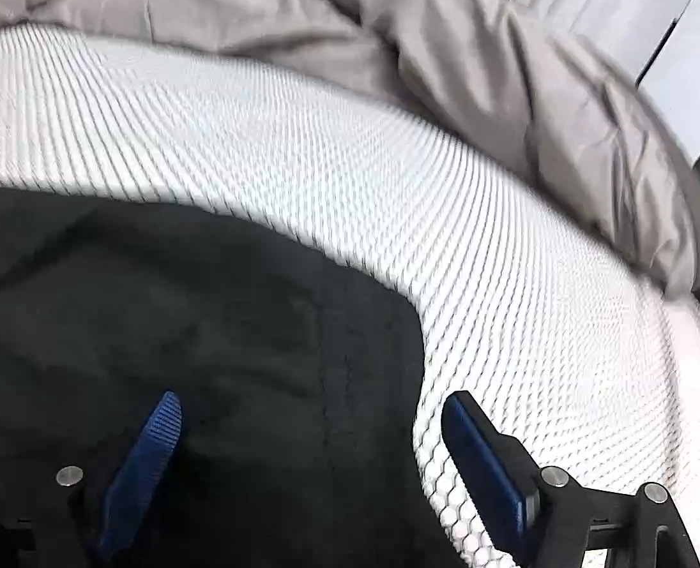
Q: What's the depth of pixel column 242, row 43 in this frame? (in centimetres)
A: approximately 40.6 centimetres
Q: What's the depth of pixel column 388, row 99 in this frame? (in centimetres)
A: approximately 46.9 centimetres
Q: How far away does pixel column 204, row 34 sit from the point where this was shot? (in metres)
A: approximately 0.395 metres
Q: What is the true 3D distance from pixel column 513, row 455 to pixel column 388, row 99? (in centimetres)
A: approximately 47.7 centimetres
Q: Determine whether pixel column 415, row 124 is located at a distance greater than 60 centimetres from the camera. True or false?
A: false
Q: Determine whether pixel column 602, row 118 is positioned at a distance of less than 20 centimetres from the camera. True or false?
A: false
